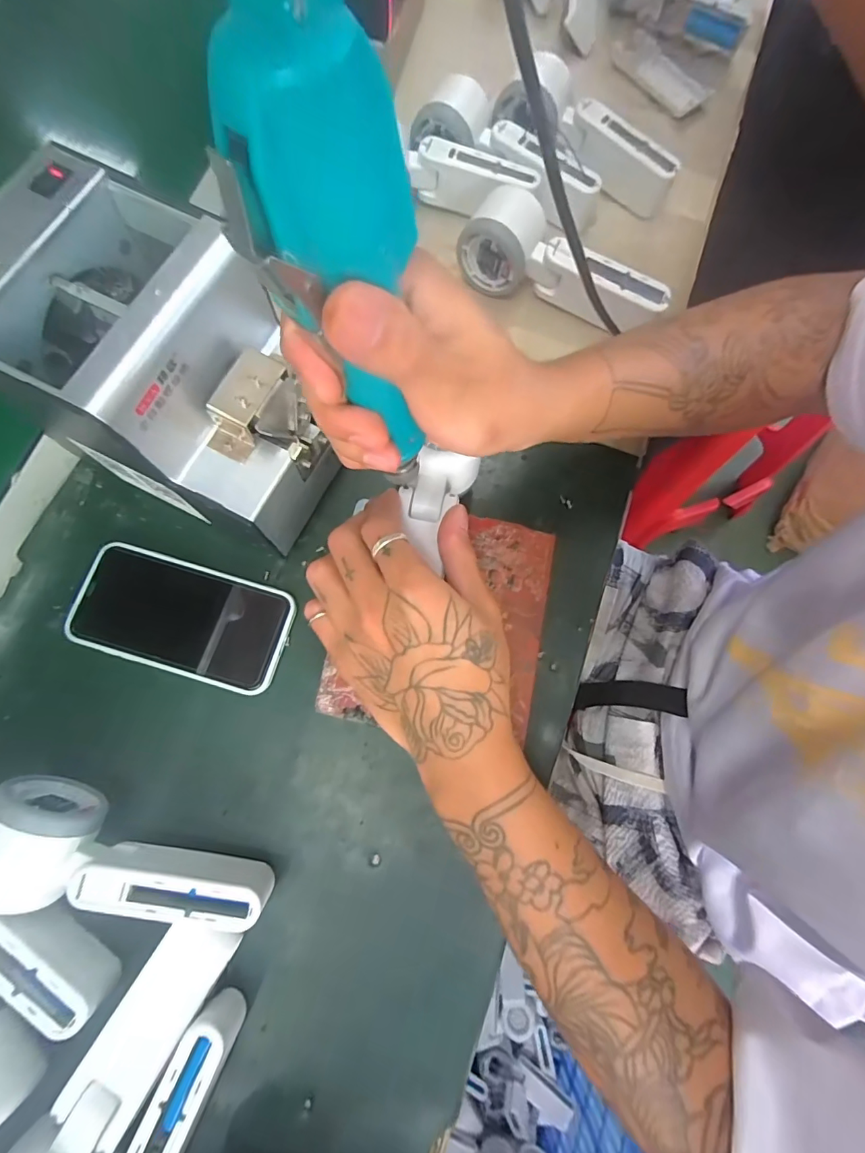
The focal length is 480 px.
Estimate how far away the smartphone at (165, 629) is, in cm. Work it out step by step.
Opposite edges: (80, 587), (283, 649)
Physical size across the view ≈ 14.9 cm
Apparent size = √((283 - 80)² + (649 - 587)²) = 212 px
Depth = focal length × physical size / apparent size = 480 × 14.9 / 212 = 33.7 cm
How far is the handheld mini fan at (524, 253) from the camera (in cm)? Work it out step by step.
Opposite edges: (487, 195), (661, 314)
Physical size across the view ≈ 17.1 cm
Apparent size = √((661 - 487)² + (314 - 195)²) = 211 px
Depth = focal length × physical size / apparent size = 480 × 17.1 / 211 = 38.9 cm
